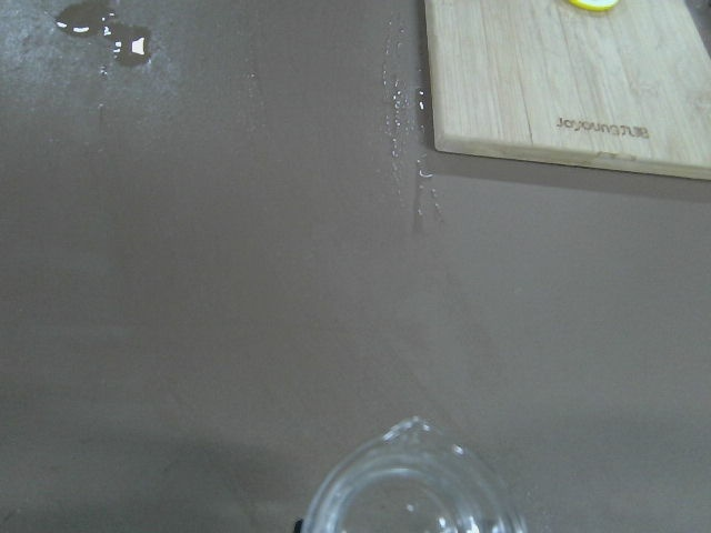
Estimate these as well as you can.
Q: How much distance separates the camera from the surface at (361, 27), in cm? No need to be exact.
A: 41 cm
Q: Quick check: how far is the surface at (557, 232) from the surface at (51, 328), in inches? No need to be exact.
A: 12 in
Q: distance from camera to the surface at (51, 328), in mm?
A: 264 mm
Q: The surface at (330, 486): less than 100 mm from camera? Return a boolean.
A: false
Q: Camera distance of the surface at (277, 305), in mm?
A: 287 mm
